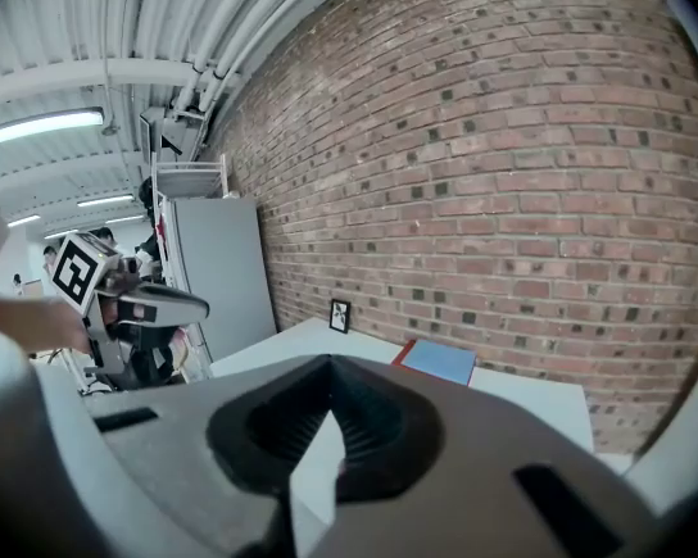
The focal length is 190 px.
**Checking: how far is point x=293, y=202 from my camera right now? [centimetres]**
96.8

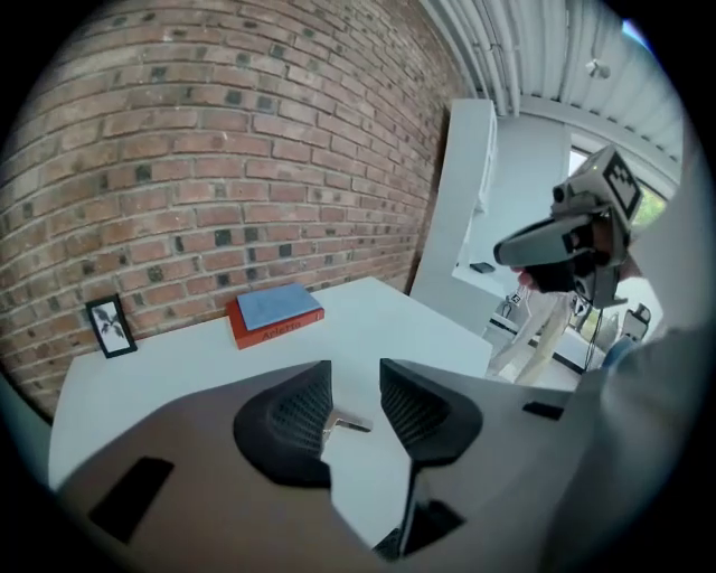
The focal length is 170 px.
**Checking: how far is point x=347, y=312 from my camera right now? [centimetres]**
55.5

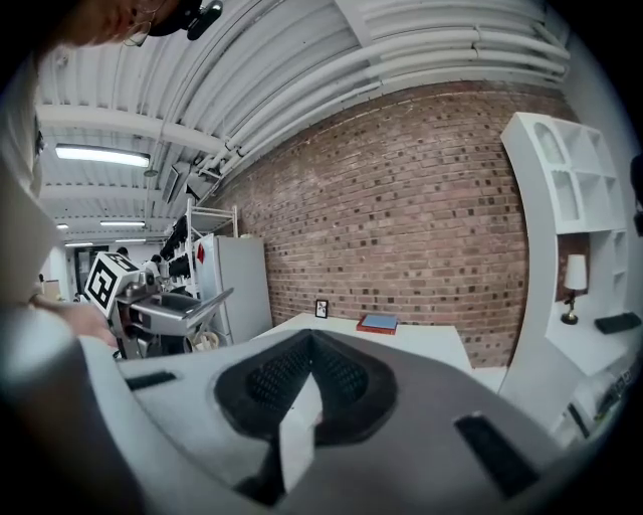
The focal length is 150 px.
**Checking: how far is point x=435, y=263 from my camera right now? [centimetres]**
81.4

